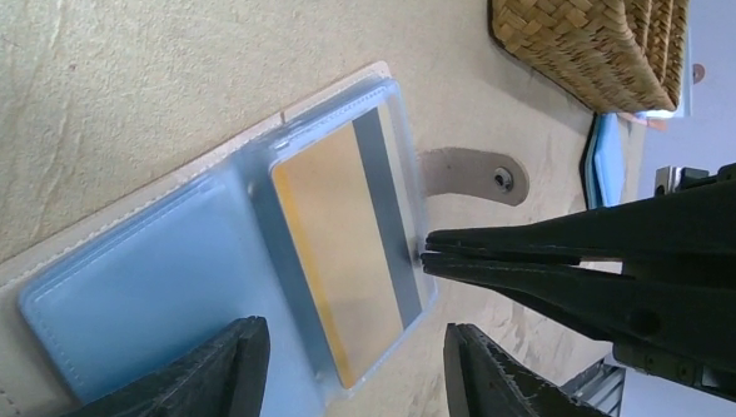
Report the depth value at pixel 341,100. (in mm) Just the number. 178
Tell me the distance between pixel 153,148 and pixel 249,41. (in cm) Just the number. 4.4
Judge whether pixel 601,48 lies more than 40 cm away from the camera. no
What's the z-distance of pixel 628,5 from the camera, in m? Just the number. 0.310
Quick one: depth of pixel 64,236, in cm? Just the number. 11.6
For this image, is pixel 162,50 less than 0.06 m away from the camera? no
